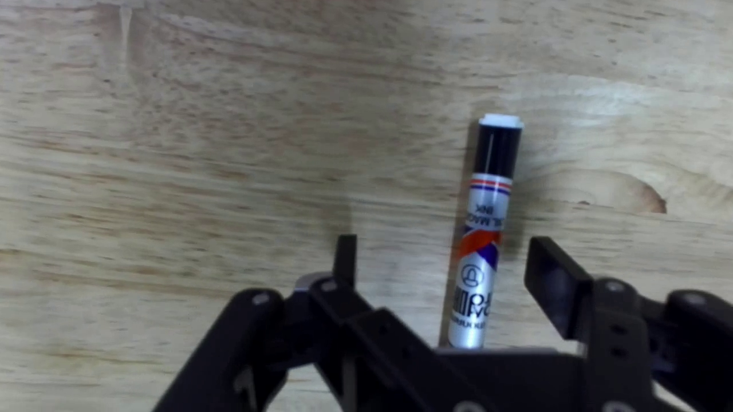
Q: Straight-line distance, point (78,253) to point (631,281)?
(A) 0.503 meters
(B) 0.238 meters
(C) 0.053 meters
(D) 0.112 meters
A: (B)
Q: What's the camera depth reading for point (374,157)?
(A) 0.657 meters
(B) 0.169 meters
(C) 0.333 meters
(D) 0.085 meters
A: (B)
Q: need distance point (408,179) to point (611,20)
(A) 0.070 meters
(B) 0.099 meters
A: (B)
